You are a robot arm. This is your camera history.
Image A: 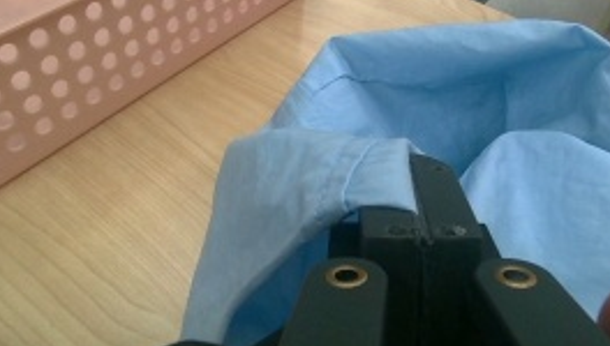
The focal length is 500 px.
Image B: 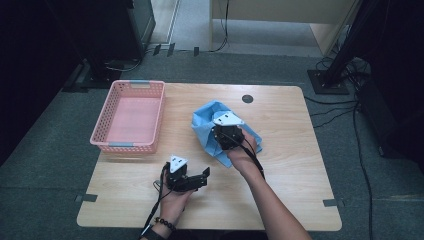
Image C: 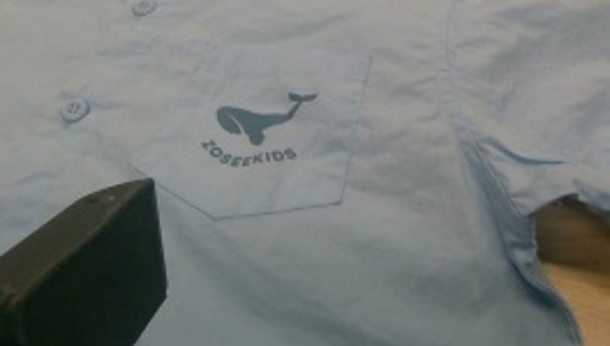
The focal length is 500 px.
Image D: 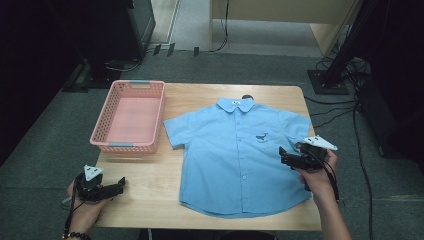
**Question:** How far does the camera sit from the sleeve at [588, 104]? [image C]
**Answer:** About 8.3 inches

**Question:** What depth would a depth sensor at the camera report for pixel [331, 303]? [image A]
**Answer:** About 2.6 inches

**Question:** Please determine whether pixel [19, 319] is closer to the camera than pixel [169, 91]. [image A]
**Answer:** Yes

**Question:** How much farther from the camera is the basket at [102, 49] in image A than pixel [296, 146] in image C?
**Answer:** 2.2 inches

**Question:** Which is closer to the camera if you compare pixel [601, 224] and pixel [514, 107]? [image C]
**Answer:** Pixel [601, 224]

